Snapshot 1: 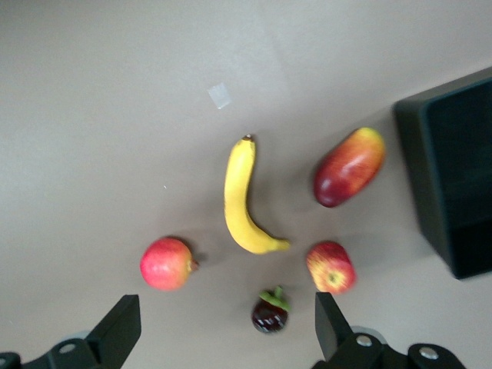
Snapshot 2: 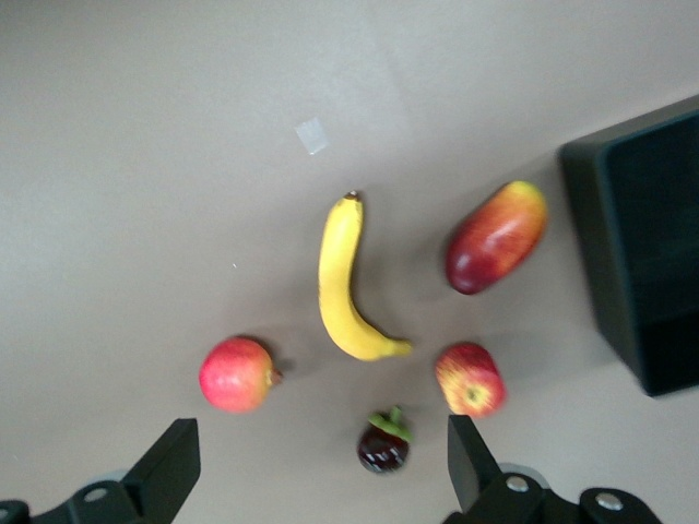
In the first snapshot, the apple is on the right.
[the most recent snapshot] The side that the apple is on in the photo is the right.
